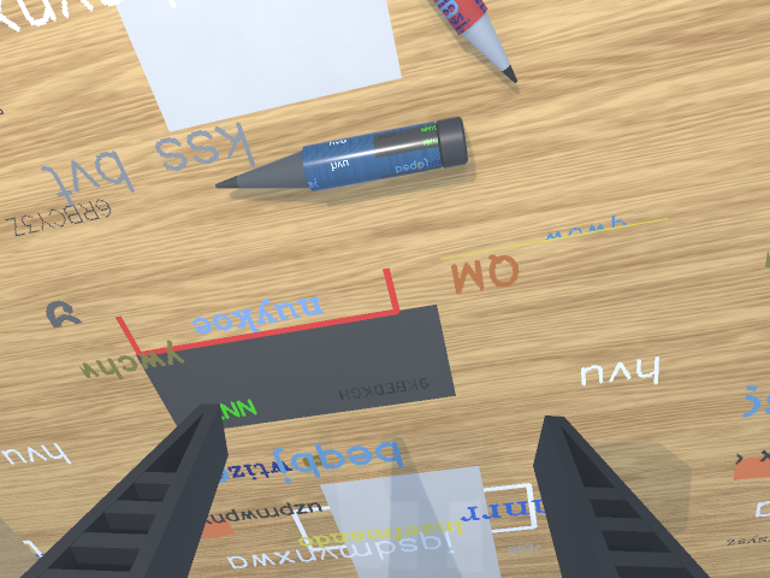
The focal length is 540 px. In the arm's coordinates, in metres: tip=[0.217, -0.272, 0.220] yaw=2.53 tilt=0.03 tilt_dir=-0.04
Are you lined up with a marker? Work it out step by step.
Marker: at (362, 159)
Where the gripper would land: (395, 216)
Offset right in the picture ≈ -0.013 m
Offset up in the picture ≈ 0.030 m
Picture right, in the arm's axes = (cos(yaw), sin(yaw)) = (cos(2.53), sin(2.53)) = (-0.819, 0.574)
Picture up, in the arm's axes = (-sin(yaw), cos(yaw)) = (-0.574, -0.819)
Move = offset right × picture right + offset up × picture up = -0.013 × (-0.819, 0.574) + 0.030 × (-0.574, -0.819) = (-0.007, -0.032) m
New position = tip + move = (0.217, -0.272) + (-0.007, -0.032) = (0.210, -0.304) m
Distance to move = √((-0.007)² + (-0.032)²) = 0.033 m
Lined up (within 0.02 m)? 0.033 ≥ 0.02, so no
